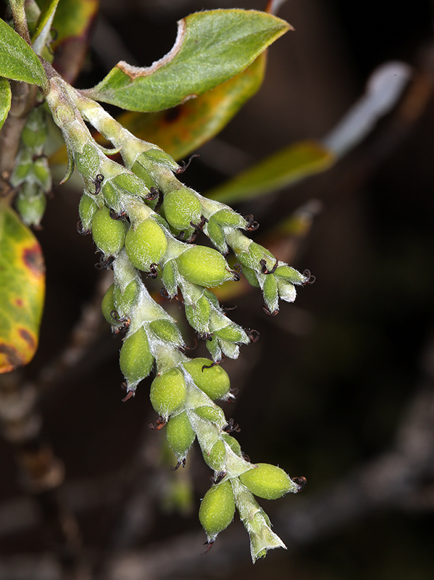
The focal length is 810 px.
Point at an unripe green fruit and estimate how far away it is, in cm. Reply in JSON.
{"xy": [135, 357], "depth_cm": 10.6}
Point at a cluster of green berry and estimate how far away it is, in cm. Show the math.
Pixel: (184, 278)
Edge pixels: (53, 75), (264, 554)
Size in pixels = √((264 − 53)² + (554 − 75)²) = 523 px
Physical size ≈ 6.7 cm
Distance = focal length × physical size ÷ size in pixels = 810 × 6.7 ÷ 523 = 10.4 cm
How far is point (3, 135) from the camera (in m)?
0.125
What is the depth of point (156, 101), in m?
0.123
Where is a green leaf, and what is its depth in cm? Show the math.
Pixel: (192, 61)
Edge pixels: (96, 100), (279, 19)
Size in pixels = √((279 − 96)² + (100 − 19)²) = 200 px
Physical size ≈ 3.0 cm
Distance = focal length × physical size ÷ size in pixels = 810 × 3.0 ÷ 200 = 12.2 cm
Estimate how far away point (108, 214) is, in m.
0.105
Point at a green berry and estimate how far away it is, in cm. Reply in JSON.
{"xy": [217, 510], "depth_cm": 10.2}
